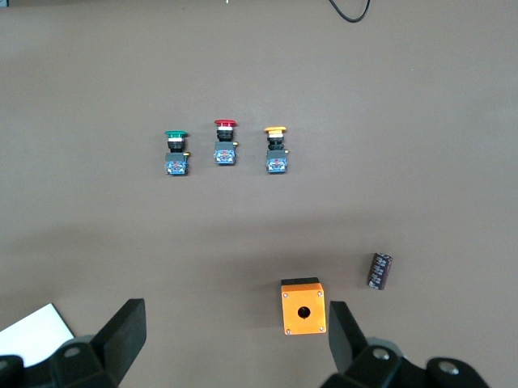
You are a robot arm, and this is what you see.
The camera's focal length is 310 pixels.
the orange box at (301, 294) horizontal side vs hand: right
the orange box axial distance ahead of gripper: 35.5cm
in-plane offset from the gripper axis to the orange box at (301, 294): right 8.3cm, then down 15.3cm
